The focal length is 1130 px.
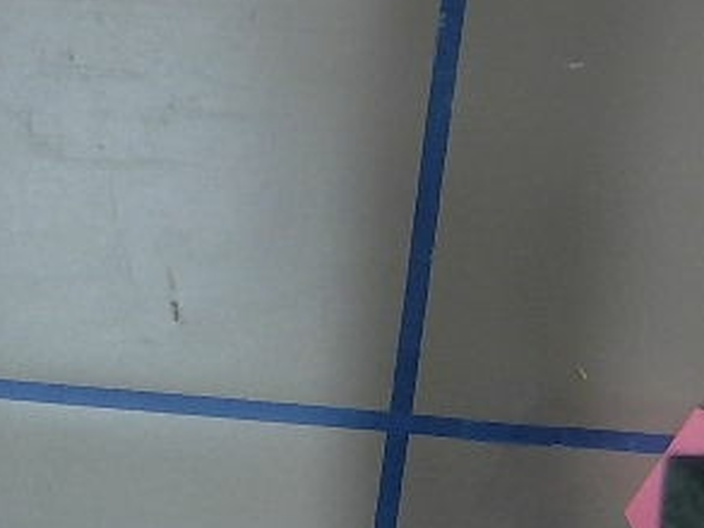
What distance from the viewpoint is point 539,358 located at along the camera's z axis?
50.3 centimetres

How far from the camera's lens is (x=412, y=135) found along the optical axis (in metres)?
0.466

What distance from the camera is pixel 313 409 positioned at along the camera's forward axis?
508 millimetres

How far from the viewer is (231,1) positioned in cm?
44.4

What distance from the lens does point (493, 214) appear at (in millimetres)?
479

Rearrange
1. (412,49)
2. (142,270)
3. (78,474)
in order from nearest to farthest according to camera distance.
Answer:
1. (412,49)
2. (142,270)
3. (78,474)

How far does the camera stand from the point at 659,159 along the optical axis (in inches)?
18.63

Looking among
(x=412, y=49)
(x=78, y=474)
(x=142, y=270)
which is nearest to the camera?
(x=412, y=49)

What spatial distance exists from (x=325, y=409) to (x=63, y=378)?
118 mm

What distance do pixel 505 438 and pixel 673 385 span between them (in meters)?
0.076

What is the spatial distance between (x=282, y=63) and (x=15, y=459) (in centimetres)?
22.2

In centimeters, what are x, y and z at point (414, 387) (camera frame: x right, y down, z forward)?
(2.7, 5.4, 50.6)

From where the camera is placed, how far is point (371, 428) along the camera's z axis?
0.513 metres

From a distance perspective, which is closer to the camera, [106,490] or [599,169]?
[599,169]

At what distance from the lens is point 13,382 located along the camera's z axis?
19.65 inches

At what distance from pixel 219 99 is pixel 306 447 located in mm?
165

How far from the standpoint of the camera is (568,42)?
1.493 feet

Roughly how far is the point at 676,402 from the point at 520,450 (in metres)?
0.071

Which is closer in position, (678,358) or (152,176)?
(152,176)

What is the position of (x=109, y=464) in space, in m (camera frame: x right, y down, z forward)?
(-0.112, 0.092, 0.515)

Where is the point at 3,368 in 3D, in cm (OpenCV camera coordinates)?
(-15.6, 4.7, 49.6)

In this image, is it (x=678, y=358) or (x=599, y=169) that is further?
(x=678, y=358)

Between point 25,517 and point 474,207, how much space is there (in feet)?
0.832
